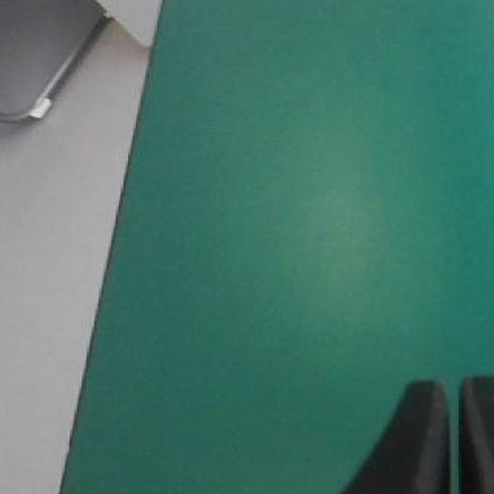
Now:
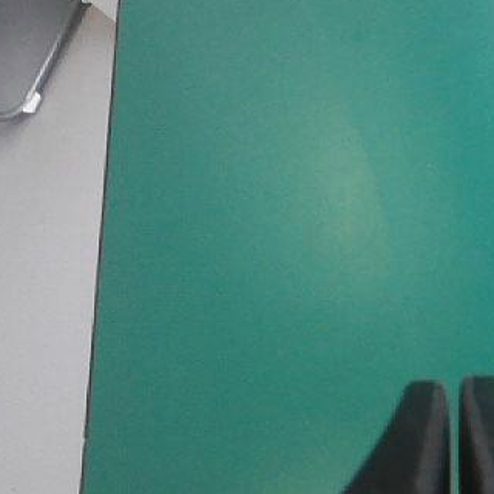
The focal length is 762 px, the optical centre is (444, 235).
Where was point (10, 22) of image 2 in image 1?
[31, 28]
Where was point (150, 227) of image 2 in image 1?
[162, 240]
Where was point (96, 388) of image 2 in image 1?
[88, 392]
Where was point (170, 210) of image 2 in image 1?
[184, 225]
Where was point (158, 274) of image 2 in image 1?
[164, 286]
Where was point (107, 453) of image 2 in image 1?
[91, 458]
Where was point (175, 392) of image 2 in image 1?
[167, 404]
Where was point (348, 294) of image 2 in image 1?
[350, 325]
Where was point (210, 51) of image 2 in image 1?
[241, 78]
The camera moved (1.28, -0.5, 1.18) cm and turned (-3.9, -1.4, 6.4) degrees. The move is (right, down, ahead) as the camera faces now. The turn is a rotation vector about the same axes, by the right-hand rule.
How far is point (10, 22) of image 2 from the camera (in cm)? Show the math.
In image 1: (31, 28)
Lens distortion: too large to triangulate
Depth by eye ≈ 107.9 cm
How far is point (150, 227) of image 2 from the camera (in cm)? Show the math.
In image 1: (162, 240)
Lens distortion: small
Corrected for the turn = (162, 240) rotated by (3.9, 1.4, -6.4) degrees = (182, 219)
Disparity in x = 182 - 150 = 32 px
Pixels from centre = 182 - 444 = -262 px
Depth = (focal length × move right - pixels from centre × move ahead) / disparity = (762 × 1.28 - (-262) × 1.18) / 32 = (975.36 - (-309.16)) / 32 = 1284.52 / 32 = 40.1 cm
